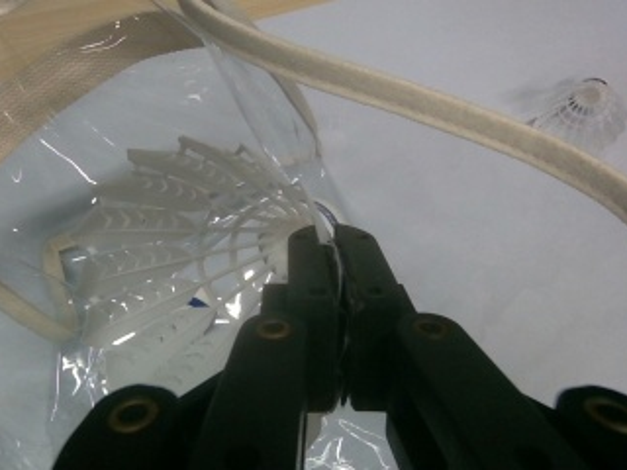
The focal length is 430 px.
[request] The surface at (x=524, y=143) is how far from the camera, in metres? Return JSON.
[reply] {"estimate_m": 0.131}
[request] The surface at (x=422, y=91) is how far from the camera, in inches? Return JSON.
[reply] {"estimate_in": 5.0}
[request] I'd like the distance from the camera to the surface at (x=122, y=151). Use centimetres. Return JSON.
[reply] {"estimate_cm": 30.2}
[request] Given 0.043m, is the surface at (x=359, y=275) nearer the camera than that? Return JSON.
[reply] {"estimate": false}
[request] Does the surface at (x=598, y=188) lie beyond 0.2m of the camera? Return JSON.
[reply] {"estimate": false}
